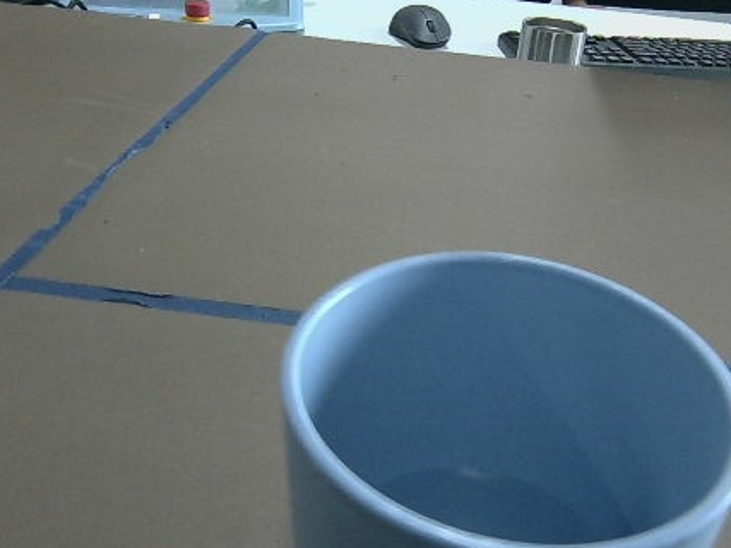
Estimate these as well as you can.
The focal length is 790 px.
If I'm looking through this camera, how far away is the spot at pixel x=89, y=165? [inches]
17.2 in
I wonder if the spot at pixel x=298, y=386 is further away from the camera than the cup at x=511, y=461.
No
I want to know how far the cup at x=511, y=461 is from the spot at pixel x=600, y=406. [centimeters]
3.0 cm
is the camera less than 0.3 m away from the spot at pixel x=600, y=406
Yes
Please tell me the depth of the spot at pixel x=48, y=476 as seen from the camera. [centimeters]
24.8 cm
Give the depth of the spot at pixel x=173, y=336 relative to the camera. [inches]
12.2 in
